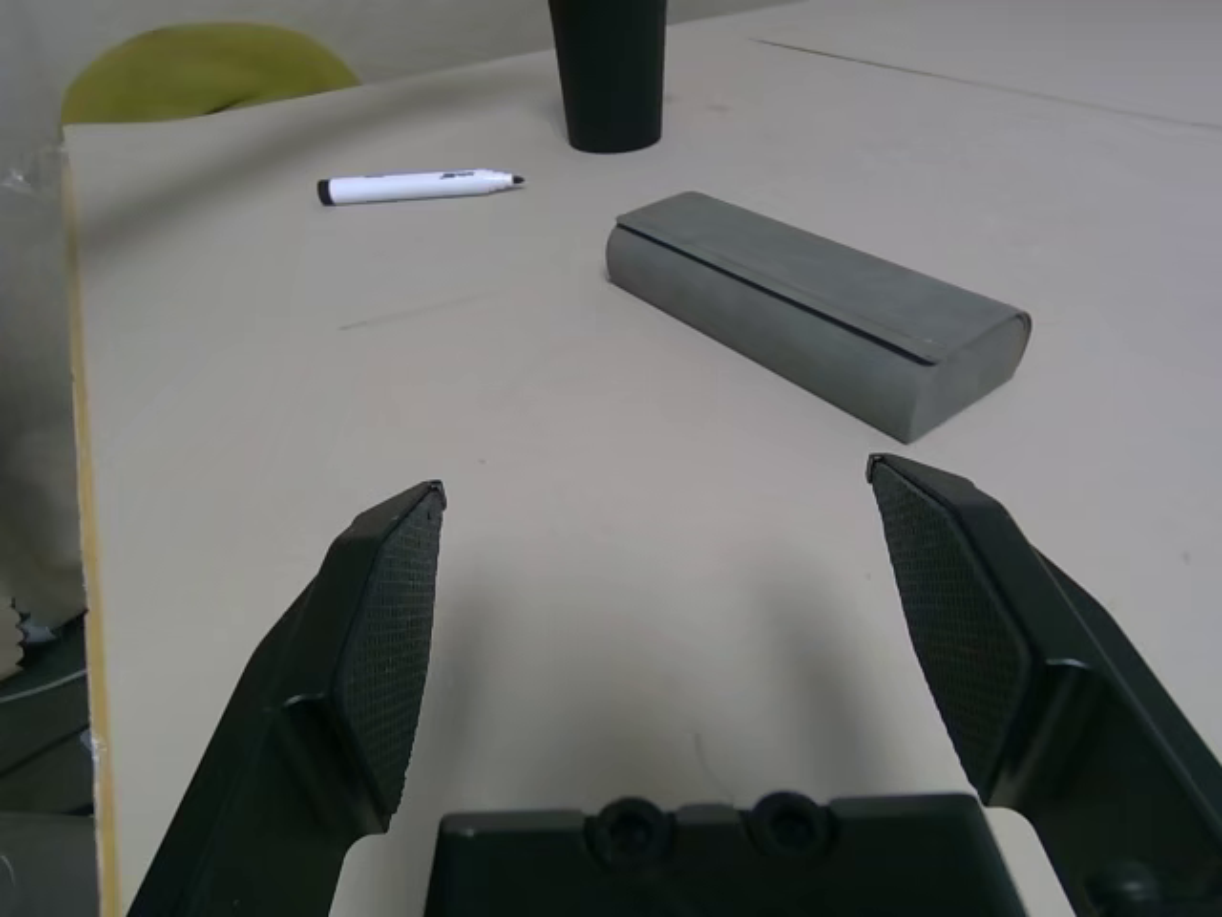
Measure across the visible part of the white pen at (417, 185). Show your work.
Real size ≈ 11.3 cm
Endpoints: (317, 192), (521, 178)
Apparent size = √((521 - 317)² + (192 - 178)²) = 204 px
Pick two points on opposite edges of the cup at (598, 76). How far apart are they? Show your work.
Real size ≈ 5.9 cm
Endpoints: (560, 76), (661, 76)
Apparent size = 661 - 560 = 101 px
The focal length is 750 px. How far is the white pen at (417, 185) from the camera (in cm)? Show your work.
Distance from the camera = focal length · real size / apparent size = 750 · 11.3 / 204 = 41.5 cm
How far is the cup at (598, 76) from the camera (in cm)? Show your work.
Distance from the camera = focal length · real size / apparent size = 750 · 5.9 / 101 = 43.8 cm
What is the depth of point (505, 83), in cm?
60.6
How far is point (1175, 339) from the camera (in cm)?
26.9
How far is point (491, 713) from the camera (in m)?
0.163
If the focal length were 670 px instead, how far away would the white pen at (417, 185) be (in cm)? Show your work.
Distance from the camera = focal length · real size / apparent size = 670 · 11.3 / 204 = 37.1 cm
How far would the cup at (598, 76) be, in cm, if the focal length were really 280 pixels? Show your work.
Distance from the camera = focal length · real size / apparent size = 280 · 5.9 / 101 = 16.4 cm
